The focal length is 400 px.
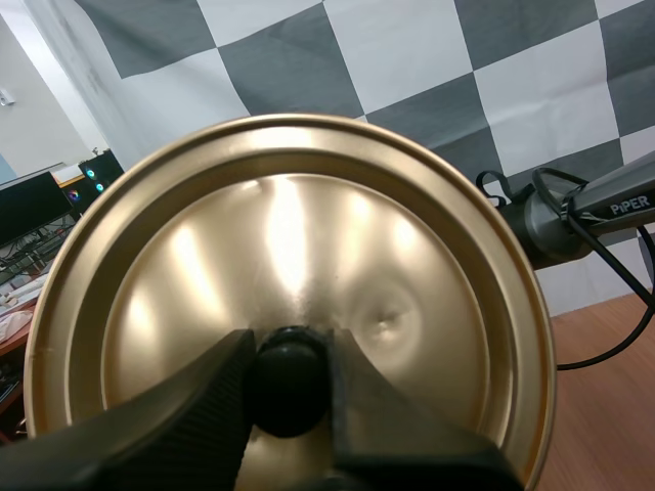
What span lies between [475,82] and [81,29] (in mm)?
552

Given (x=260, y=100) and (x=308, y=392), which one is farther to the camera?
(x=260, y=100)

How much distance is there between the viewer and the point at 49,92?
3773mm

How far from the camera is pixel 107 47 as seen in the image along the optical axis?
1.835 ft

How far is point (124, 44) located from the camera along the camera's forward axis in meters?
0.558

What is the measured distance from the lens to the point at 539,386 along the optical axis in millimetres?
138

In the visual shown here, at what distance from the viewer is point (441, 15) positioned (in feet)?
1.701

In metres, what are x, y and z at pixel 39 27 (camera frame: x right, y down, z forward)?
(-0.408, -0.302, 0.547)

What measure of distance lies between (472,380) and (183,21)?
0.597m

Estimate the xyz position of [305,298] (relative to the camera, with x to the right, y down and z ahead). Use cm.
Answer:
(-1.1, 1.9, 14.4)

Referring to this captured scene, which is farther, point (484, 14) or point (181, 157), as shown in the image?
point (484, 14)

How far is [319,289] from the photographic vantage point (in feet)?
0.477

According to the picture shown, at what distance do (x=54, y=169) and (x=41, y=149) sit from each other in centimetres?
24.9

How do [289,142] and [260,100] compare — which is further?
[260,100]

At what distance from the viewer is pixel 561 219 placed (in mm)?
266

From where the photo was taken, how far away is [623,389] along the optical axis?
1.557ft

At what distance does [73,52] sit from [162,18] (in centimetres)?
13.7

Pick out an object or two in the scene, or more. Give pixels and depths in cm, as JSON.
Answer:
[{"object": "gold lid", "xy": [297, 266], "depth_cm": 14.6}]
